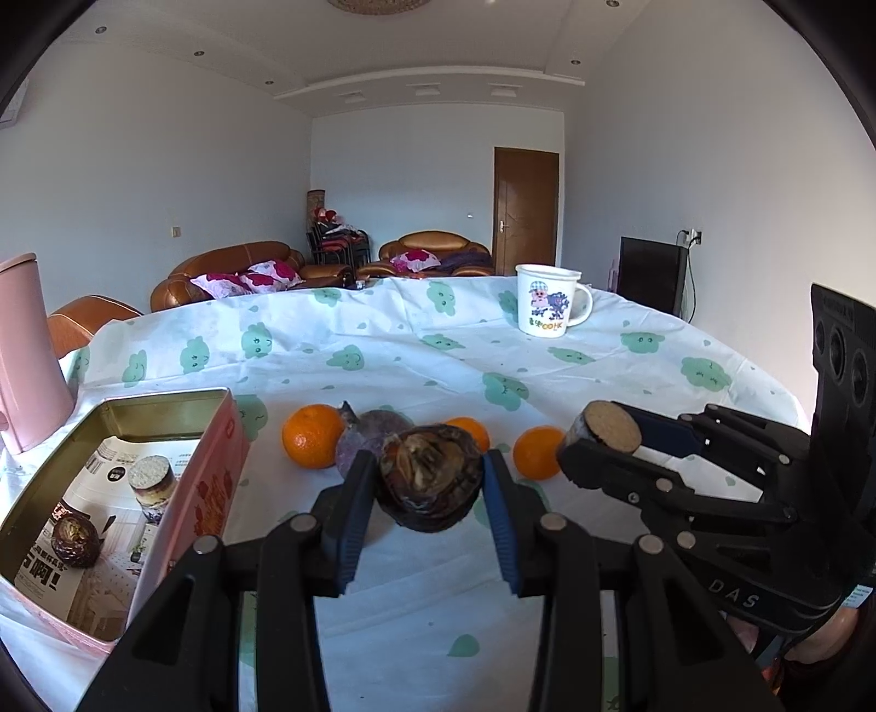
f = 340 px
Query: Using a camera-centered coordinate system with x right, y down, z forward, where is the white cartoon mug, in centimetres?
Result: (16.3, -11.7, 43.6)
